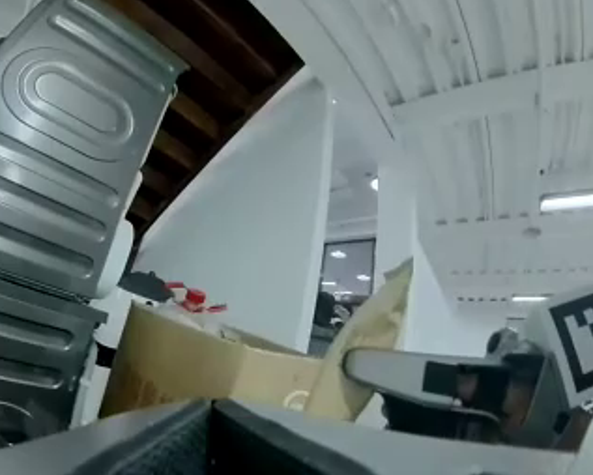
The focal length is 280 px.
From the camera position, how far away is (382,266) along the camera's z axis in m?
1.983

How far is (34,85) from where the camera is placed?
433 millimetres

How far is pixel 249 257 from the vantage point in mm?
1481

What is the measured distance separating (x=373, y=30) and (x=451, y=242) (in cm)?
298.3

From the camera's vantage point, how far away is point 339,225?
487.6 cm

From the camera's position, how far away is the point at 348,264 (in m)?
5.148

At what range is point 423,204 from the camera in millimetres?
3212

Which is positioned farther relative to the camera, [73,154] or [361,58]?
[361,58]

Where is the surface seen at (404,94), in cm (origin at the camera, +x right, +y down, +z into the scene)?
(80.4, -100.9, 197.5)

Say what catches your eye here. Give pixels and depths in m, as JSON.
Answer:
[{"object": "ribbed metal machine", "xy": [8, 294], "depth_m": 0.363}]

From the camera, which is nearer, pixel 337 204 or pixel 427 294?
pixel 337 204

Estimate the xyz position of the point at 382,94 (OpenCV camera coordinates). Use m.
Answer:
(0.602, -0.946, 1.860)

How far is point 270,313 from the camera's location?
1.254 m

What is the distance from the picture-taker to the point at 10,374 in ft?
1.108

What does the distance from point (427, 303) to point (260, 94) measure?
4655 millimetres

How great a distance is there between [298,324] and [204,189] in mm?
1339

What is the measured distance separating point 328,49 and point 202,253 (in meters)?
1.399

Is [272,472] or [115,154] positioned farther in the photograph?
[115,154]
